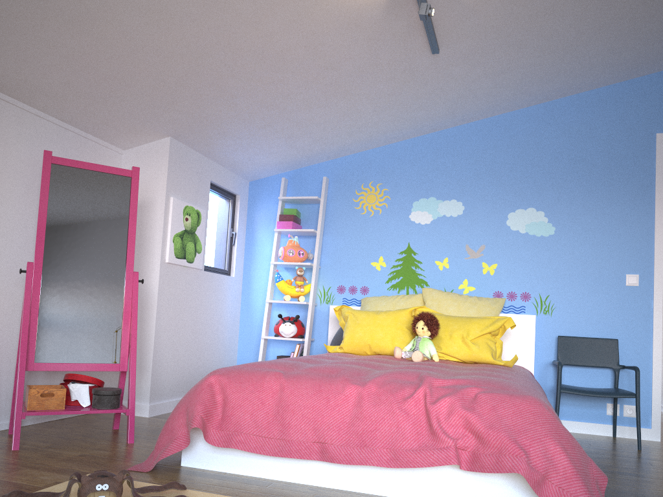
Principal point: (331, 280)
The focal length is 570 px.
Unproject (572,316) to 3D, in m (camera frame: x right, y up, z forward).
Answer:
(1.72, -0.26, 4.10)

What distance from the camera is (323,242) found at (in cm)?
471

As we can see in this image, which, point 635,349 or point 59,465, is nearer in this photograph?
point 59,465

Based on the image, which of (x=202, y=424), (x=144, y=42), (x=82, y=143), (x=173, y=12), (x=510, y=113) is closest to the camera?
(x=202, y=424)

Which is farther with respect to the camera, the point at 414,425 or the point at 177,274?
the point at 177,274

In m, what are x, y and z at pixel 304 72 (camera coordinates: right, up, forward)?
(-0.15, 1.19, 3.27)

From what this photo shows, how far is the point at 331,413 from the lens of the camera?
2333 mm

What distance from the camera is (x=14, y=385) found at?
294 cm

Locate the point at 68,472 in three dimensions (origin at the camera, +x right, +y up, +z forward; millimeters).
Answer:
(-1078, -789, 2354)

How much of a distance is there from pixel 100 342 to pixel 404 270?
2.35 metres

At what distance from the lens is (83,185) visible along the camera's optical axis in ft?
10.1

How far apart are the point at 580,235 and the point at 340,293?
1838mm

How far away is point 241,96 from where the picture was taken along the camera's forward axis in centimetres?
343

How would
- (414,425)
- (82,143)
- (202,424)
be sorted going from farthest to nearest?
1. (82,143)
2. (202,424)
3. (414,425)

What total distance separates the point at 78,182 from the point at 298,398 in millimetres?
1721

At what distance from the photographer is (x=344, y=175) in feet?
15.4

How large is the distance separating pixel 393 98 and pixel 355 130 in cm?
50

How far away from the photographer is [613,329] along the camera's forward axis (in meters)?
4.01

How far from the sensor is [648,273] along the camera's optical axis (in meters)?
3.98

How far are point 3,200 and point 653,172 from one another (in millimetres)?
4126

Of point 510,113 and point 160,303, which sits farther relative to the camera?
point 510,113

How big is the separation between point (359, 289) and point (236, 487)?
2503mm

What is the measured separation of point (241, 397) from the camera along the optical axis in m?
2.47
